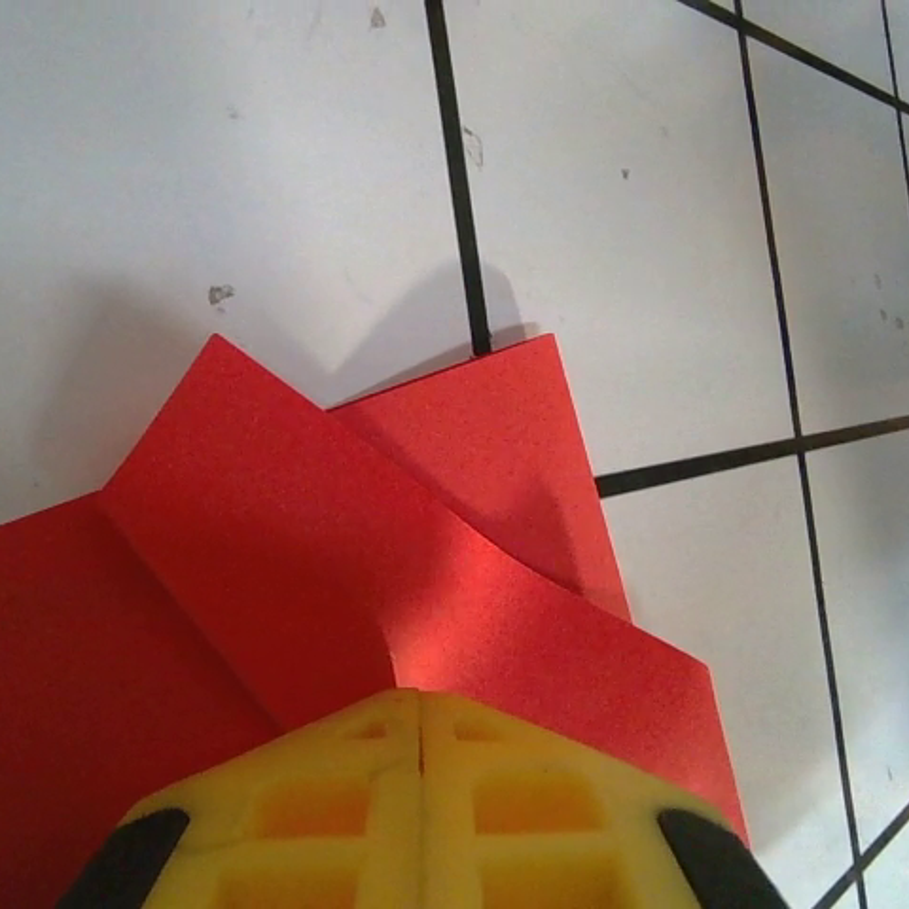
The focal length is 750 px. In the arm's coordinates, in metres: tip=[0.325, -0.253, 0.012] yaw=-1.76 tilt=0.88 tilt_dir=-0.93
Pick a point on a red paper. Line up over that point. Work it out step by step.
Red paper: at (485, 430)
Where the gripper would land: (389, 725)
Error right in the picture ≈ 0.014 m
Error up in the picture ≈ 0.040 m
Picture right, in the arm's axes = (cos(yaw), sin(yaw)) = (cos(-1.76), sin(-1.76)) = (-0.188, -0.982)
Picture up, in the arm's axes = (-sin(yaw), cos(yaw)) = (0.982, -0.188)
Move = error right * picture right + error up * picture up = 0.014 * (-0.188, -0.982) + 0.040 * (0.982, -0.188) = (0.037, -0.021) m
Target = tip + move = (0.325, -0.253) + (0.037, -0.021) = (0.362, -0.274) m
Length of the move = sqrt(0.037^2 + (-0.021)^2) = 0.043 m
Lined up already (within 0.02 m)? 0.043 >= 0.02, so no
